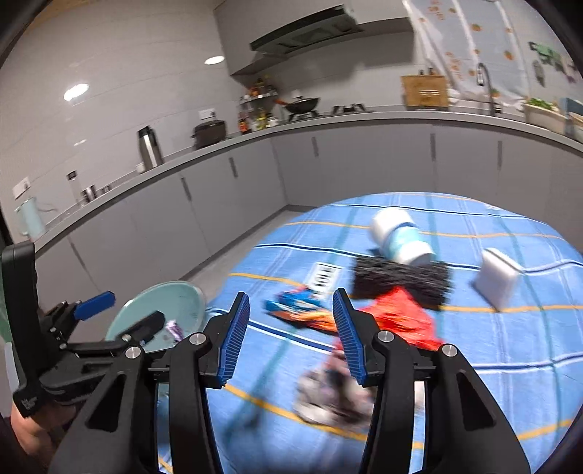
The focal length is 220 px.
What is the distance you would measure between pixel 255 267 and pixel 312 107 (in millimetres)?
1727

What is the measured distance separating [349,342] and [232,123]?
2.36 meters

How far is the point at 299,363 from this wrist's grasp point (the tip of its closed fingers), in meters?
0.10

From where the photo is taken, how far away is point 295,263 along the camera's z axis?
1.093ft

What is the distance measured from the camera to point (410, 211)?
393 mm

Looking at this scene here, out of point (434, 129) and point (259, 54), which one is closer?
point (434, 129)

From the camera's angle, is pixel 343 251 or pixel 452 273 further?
pixel 343 251

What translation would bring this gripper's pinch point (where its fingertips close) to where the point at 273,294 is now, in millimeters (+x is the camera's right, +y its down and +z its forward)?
(-21, 34, 154)

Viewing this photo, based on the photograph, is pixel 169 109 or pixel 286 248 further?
pixel 169 109

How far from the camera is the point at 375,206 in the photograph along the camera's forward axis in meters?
0.44

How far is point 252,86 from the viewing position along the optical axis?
6.732ft

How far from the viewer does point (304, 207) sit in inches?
75.83

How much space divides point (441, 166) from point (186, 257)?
168.6 centimetres

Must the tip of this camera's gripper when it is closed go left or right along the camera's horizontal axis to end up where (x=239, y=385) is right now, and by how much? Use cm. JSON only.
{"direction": "left", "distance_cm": 4.7}

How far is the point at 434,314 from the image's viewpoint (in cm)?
20.3

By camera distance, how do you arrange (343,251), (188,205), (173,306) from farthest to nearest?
(188,205), (173,306), (343,251)

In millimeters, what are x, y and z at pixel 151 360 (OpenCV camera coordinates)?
(-53, 47, 66)

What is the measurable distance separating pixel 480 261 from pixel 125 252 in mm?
1429

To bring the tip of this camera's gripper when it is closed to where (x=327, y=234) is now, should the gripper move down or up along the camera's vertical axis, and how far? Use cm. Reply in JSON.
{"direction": "up", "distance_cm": 4.5}

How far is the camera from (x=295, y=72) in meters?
1.77

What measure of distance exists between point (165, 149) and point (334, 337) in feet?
6.38

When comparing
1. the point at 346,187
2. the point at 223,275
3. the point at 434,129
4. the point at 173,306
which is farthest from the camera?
the point at 346,187

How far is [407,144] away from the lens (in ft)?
3.67

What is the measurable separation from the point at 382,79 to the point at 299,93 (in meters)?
0.84

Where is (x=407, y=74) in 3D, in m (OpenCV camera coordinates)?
(0.934, -1.290, 1.221)

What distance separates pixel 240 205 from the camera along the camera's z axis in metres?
1.63

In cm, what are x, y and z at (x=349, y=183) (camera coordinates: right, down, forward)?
(43.1, -39.4, 153.0)
